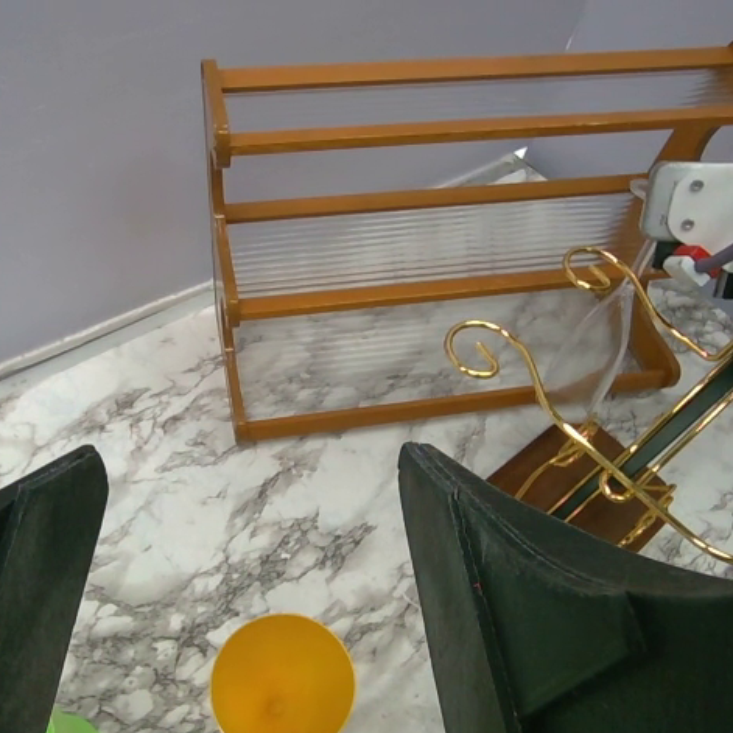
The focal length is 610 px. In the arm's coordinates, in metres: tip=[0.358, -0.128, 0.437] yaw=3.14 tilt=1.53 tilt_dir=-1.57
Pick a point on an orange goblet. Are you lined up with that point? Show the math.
Orange goblet: pixel (279, 682)
Going straight down, the gripper lands at: (247, 691)
Error right in the image ≈ 0.021 m
Error up in the image ≈ 0.009 m
Image right, in the arm's axes = (cos(yaw), sin(yaw)) = (cos(3.14), sin(3.14)) = (-1.000, 0.002)
Image up, in the arm's axes = (-sin(yaw), cos(yaw)) = (-0.002, -1.000)
Move = error right × image right + error up × image up = 0.021 × (-1.000, 0.002) + 0.009 × (-0.002, -1.000) = (-0.021, -0.009) m
New position = tip + move = (0.358, -0.128) + (-0.021, -0.009) = (0.337, -0.137) m
Distance to move = √((-0.021)² + (-0.009)²) = 0.023 m
Lined up (within 0.02 m)? 0.023 ≥ 0.02, so no
